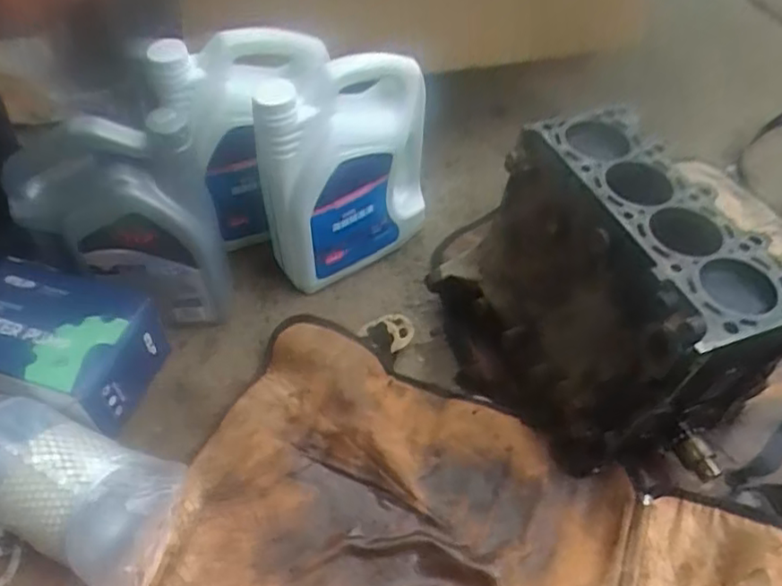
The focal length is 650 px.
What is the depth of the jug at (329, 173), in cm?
83.0
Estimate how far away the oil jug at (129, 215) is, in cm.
83.5
